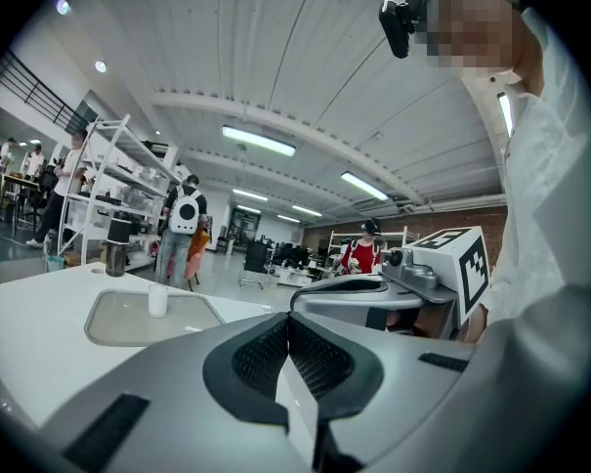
(1) What's the distance from my viewpoint to the point at [216, 285]? Report lengths in feet. Format: JSON
Solution: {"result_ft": 8.1}
(2) What's the distance from my viewpoint to the point at [397, 192]? Report lengths in feet. Format: JSON
Solution: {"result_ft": 10.3}
(3) What's the distance from my viewpoint to the cup at [156, 300]? Report lengths in feet. Format: JSON
Solution: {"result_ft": 0.9}
(4) What's the distance from my viewpoint to the point at [265, 179]? Report lengths in feet. Format: JSON
Solution: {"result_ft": 13.5}
(5) What's the distance from my viewpoint to the point at [302, 261]? Report lengths in feet. Format: JSON
Solution: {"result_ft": 15.7}
(6) What's the distance from my viewpoint to the point at [363, 139]? Report lengths in feet. Format: JSON
Solution: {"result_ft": 6.5}
(7) How far is the point at [288, 161] from where the picture was taken? Report lengths in feet. Format: JSON
Solution: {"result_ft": 10.4}
(8) Guess how far the point at [233, 228] is from the lens. Report lengths in feet. Format: JSON
Solution: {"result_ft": 14.9}
